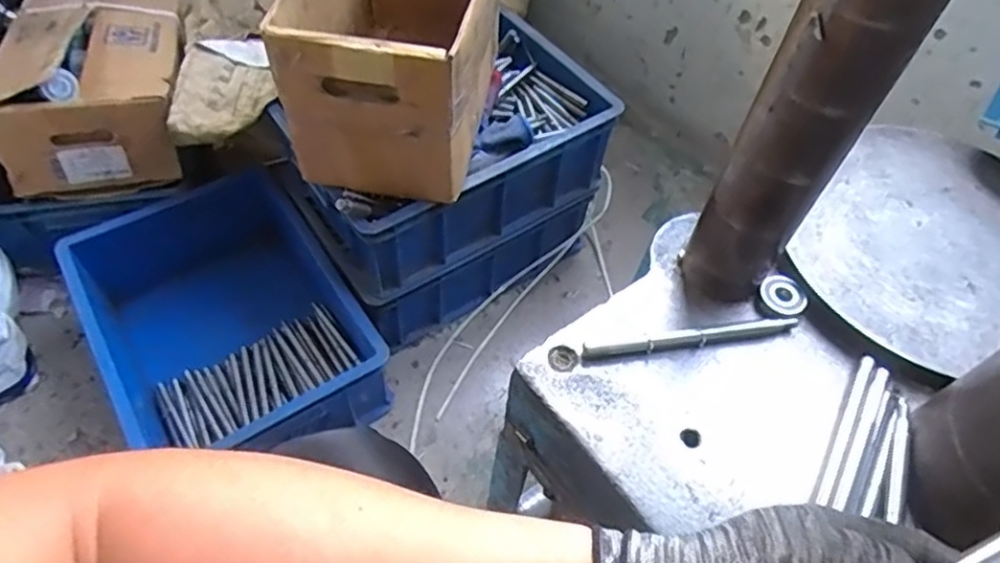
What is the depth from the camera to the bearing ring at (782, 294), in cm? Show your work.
Edge pixels: (756, 299), (808, 299)
Physical size across the view ~ 4.0 cm
Size in the image = 808 - 756 = 52 px
Focal length ~ 660 px
Distance from the camera = focal length * physical size / size in the image = 660 * 4.0 / 52 = 50.8 cm
